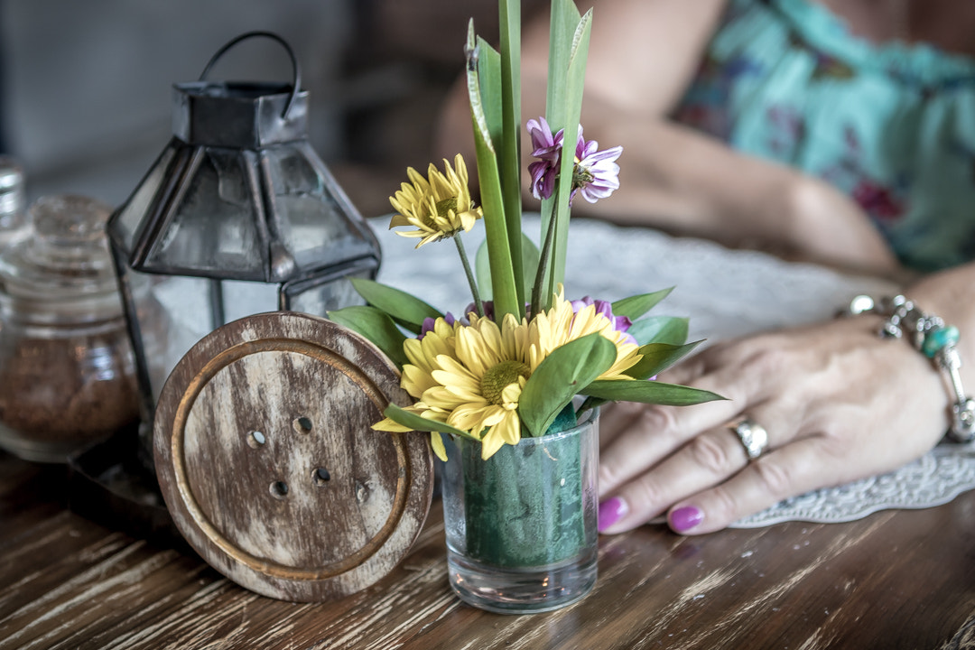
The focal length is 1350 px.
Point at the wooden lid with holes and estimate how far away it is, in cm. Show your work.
Position in the image: (290, 458)
Endpoints: (214, 331), (367, 585)
Span in pixels = √((367 - 214)² + (585 - 331)²) = 297 px
Physical span ≈ 11.8 cm
Distance from the camera = focal length × physical span / span in pixels = 1350 × 11.8 / 297 = 53.6 cm
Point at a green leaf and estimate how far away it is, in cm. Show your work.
Position in the image: (490, 172)
Endpoints: (473, 23), (502, 319)
Span in pixels = √((502 - 473)² + (319 - 23)²) = 297 px
Physical span ≈ 10.8 cm
Distance from the camera = focal length × physical span / span in pixels = 1350 × 10.8 / 297 = 49.1 cm
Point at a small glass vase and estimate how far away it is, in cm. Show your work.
Position in the image: (523, 520)
Endpoints: (496, 610), (583, 413)
Span in pixels = √((583 - 496)² + (610 - 413)²) = 215 px
Physical span ≈ 8.3 cm
Distance from the camera = focal length × physical span / span in pixels = 1350 × 8.3 / 215 = 52.1 cm
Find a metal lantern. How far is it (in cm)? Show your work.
Position in the image: (233, 222)
Endpoints: (143, 459), (297, 64)
Span in pixels = √((297 - 143)² + (459 - 64)²) = 424 px
Physical span ≈ 17.7 cm
Distance from the camera = focal length × physical span / span in pixels = 1350 × 17.7 / 424 = 56.4 cm
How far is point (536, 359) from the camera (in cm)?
48.8
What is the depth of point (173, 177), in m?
0.564
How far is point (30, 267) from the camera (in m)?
0.644
